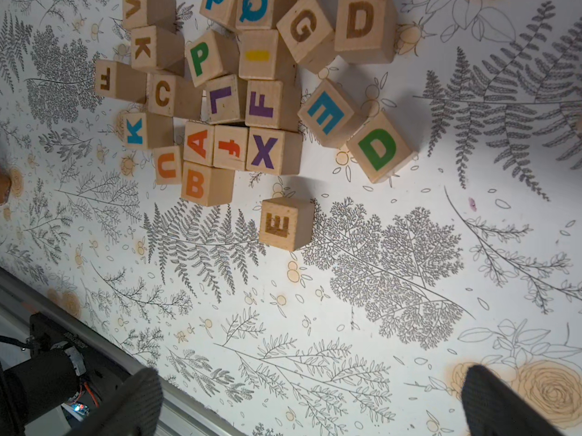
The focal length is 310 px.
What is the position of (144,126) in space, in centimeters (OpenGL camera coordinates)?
(-12.5, 7.4, -27.3)

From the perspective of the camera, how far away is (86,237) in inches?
15.37

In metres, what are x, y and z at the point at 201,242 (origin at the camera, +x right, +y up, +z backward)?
(-0.083, -0.021, -0.300)

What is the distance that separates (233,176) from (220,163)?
3.2cm

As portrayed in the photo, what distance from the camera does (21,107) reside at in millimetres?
424

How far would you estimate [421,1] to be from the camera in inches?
7.28

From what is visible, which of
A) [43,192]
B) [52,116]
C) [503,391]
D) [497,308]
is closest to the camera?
[503,391]

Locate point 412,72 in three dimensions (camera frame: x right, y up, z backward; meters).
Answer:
(0.079, 0.087, -0.193)

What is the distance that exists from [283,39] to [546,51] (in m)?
0.152

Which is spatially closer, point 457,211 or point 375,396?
point 457,211

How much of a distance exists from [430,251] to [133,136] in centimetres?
25.9

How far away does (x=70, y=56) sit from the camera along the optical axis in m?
0.362

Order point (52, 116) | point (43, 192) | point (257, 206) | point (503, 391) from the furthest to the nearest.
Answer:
point (43, 192)
point (52, 116)
point (257, 206)
point (503, 391)

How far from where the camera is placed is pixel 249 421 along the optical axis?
302 mm

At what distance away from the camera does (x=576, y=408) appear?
0.175 metres

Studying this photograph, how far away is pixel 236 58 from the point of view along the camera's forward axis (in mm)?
246

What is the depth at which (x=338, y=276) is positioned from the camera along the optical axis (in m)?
0.237

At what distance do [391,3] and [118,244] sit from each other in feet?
1.133

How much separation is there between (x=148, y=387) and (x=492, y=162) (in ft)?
0.651

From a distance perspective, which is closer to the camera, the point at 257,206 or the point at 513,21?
the point at 513,21

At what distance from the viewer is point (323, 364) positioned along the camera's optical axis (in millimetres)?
253

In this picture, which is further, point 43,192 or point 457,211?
point 43,192

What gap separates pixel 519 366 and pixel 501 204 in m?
0.094
